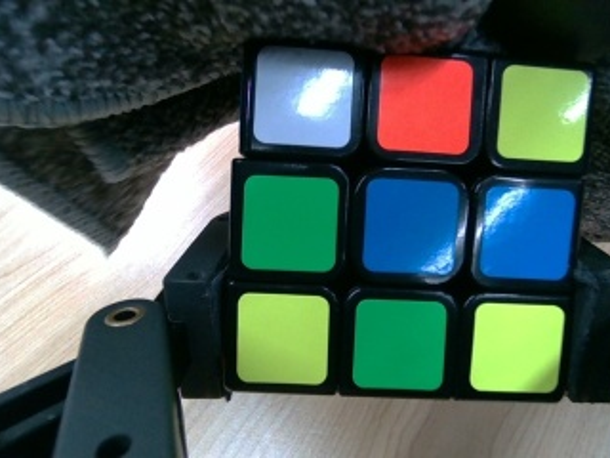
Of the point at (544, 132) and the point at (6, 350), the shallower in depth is the point at (544, 132).
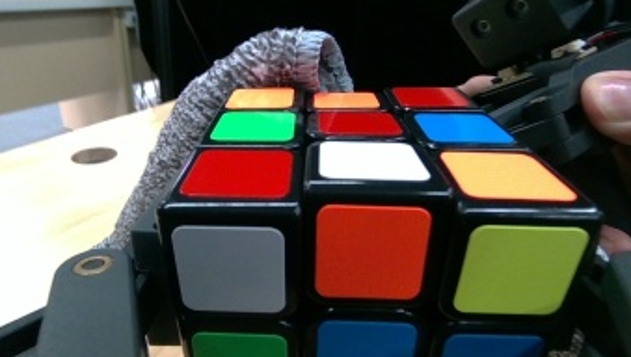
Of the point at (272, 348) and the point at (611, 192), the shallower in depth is the point at (272, 348).
